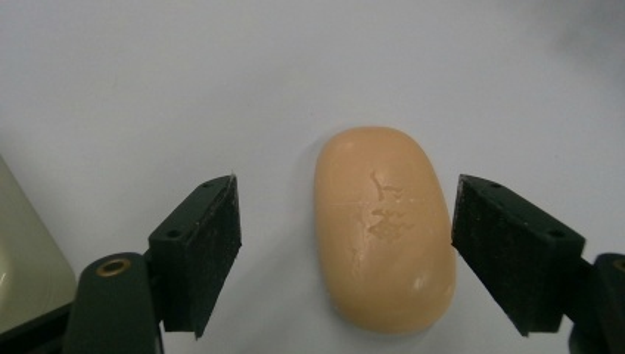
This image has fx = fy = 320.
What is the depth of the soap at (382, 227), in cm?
13.8
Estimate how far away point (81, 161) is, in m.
0.165
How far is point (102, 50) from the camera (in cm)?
19.9
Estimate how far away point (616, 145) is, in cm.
17.7
